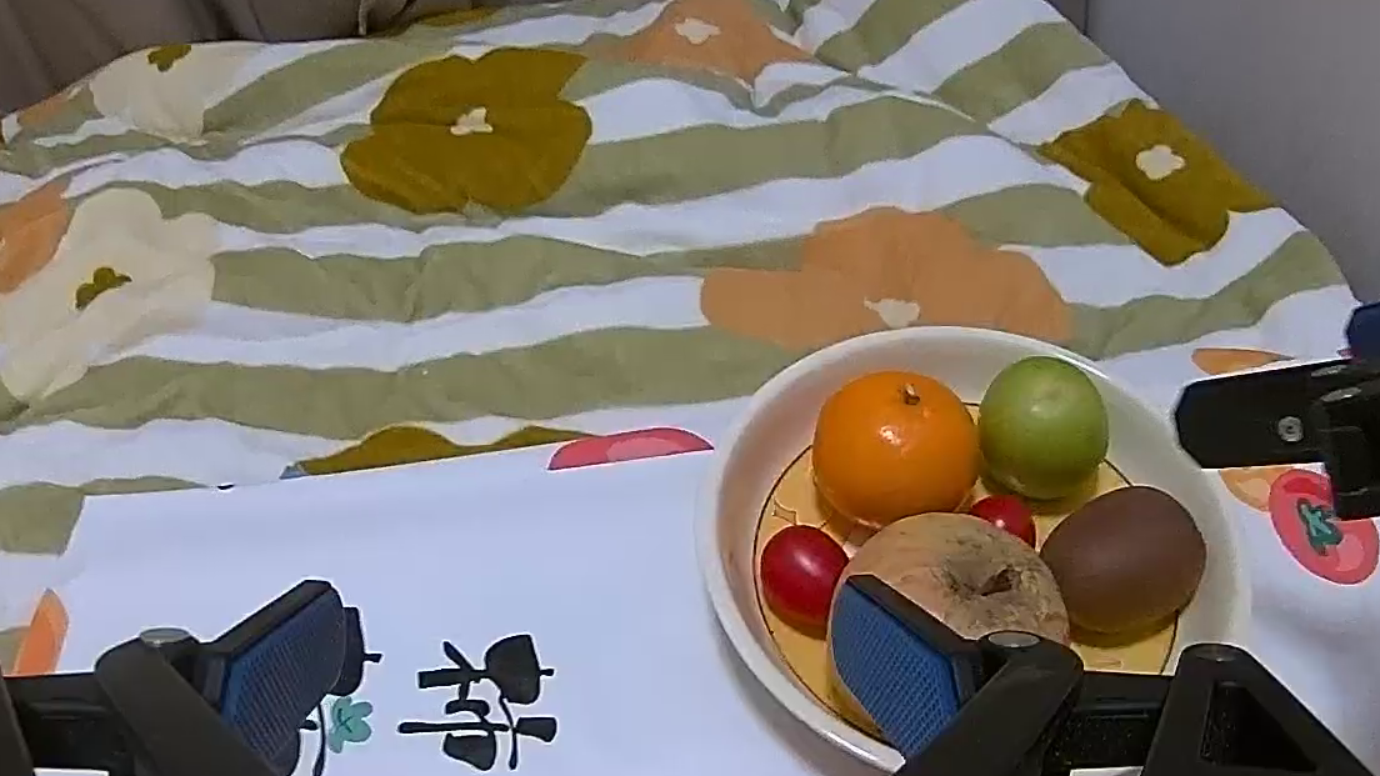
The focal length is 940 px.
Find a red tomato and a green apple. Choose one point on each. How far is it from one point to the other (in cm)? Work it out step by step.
Red tomato: pixel (799, 561), depth ≈ 29.2 cm
Green apple: pixel (1041, 420), depth ≈ 31.0 cm
Offset in the image plane ≈ 10.6 cm
Depth offset = 31.0 - 29.2 = 1.8 cm
Distance = sqrt(offset in the image plane^2 + depth offset^2) = sqrt(10.6^2 + 1.8^2) = 10.8 cm
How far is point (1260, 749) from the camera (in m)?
0.073
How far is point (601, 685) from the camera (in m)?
0.303
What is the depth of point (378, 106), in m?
0.989
